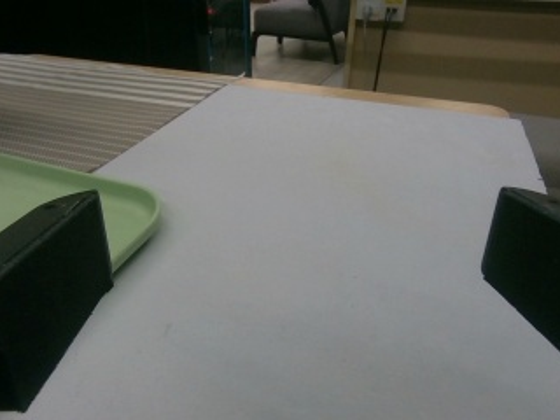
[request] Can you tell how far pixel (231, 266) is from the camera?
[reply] 20.6cm
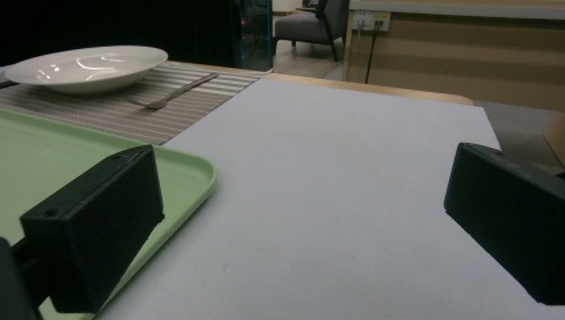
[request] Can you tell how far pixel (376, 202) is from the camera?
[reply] 22.0cm
